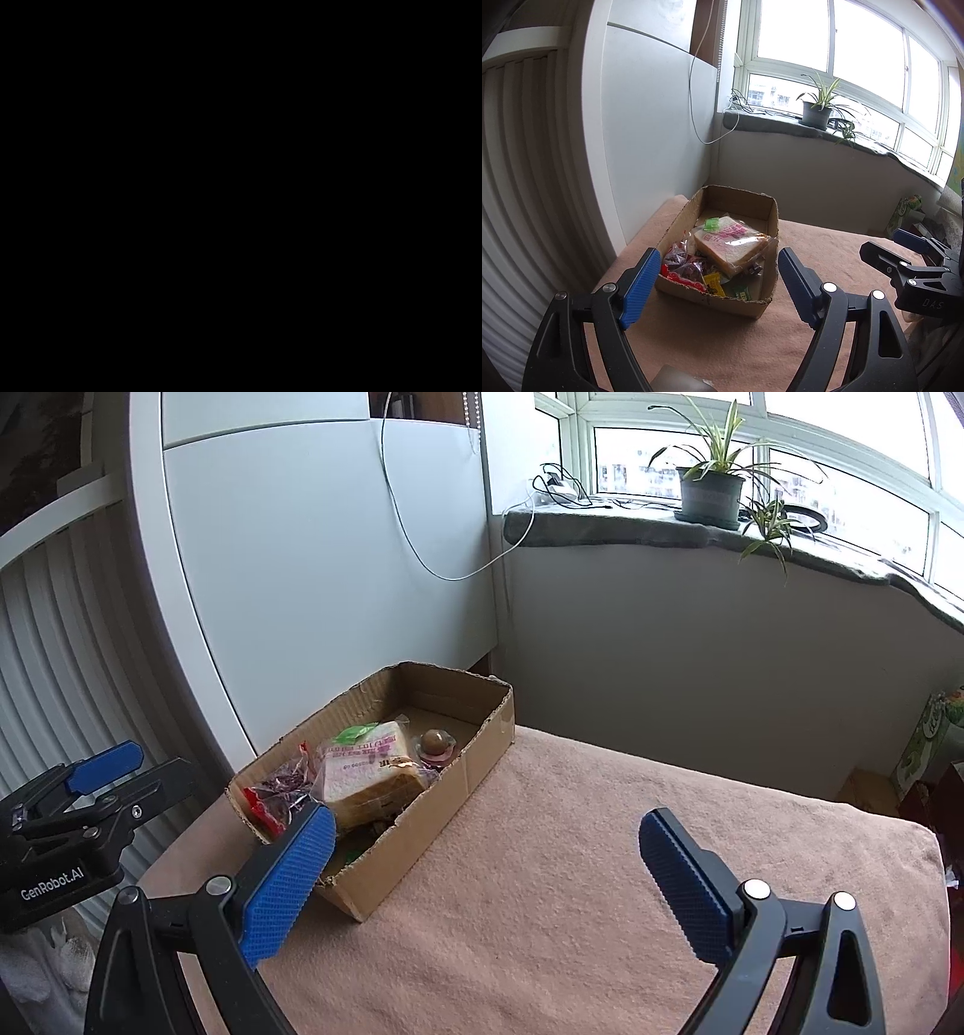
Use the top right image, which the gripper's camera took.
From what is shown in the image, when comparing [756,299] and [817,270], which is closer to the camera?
[756,299]

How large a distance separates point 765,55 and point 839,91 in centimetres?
68.1

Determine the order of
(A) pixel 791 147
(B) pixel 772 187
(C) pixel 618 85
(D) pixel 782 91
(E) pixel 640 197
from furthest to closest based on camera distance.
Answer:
(D) pixel 782 91 → (B) pixel 772 187 → (A) pixel 791 147 → (E) pixel 640 197 → (C) pixel 618 85

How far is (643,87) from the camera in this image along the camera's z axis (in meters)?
0.27

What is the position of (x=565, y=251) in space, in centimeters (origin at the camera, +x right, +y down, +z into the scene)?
(-33.5, 10.9, 28.9)

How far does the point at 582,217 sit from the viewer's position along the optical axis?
26.4 centimetres

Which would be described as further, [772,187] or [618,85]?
[772,187]

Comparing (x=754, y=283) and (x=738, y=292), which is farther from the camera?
(x=754, y=283)

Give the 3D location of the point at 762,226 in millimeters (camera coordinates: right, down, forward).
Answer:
(98, 59, 410)

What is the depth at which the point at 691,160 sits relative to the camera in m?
0.63

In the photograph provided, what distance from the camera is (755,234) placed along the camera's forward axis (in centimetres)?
28.4

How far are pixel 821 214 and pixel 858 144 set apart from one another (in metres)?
0.40

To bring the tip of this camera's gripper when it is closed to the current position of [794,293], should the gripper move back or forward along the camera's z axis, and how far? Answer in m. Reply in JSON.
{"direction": "back", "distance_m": 0.049}

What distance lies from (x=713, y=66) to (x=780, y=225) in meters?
0.62

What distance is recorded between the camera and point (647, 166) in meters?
0.37

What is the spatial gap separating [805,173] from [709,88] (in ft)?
1.82

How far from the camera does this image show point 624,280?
0.08 metres

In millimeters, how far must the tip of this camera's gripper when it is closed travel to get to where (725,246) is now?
146

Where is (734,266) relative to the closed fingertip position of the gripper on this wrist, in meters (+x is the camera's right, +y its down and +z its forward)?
(0.022, 0.057, 0.113)

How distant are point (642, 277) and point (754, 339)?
0.20 meters

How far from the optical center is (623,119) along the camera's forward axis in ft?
0.83

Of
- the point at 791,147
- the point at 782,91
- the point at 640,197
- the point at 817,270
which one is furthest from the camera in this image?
the point at 782,91

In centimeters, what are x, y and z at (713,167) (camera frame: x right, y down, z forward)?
(-3.1, -15.8, 88.9)

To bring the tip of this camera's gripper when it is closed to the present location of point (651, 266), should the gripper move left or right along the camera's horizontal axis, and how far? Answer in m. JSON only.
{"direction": "left", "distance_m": 0.040}

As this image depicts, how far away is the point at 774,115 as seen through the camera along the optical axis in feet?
3.15

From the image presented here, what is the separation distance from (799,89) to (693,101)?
1.19m

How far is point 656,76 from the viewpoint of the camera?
29.6 centimetres
